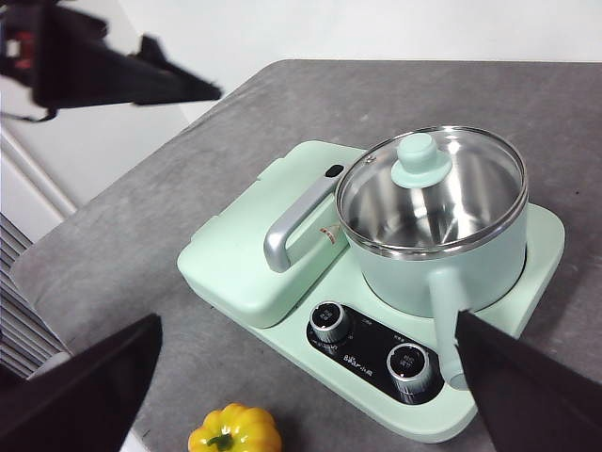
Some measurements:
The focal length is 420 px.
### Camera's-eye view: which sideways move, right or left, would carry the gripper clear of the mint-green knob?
left

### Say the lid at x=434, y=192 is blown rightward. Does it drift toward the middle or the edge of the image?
the edge

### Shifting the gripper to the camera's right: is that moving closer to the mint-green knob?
yes

